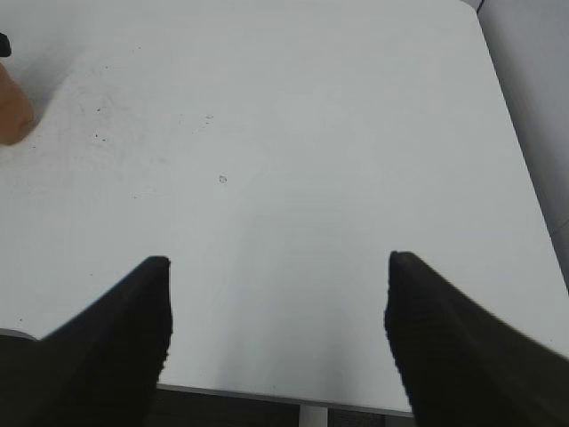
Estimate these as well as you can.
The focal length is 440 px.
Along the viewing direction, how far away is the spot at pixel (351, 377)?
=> Roughly 32.0 cm.
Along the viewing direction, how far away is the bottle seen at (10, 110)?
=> Roughly 38.4 cm.
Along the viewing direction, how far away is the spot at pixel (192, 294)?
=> Roughly 34.2 cm.
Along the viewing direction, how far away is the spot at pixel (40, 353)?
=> Roughly 7.5 cm.
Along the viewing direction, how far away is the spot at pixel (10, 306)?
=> Roughly 32.0 cm.
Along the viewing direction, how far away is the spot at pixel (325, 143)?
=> Roughly 45.6 cm.
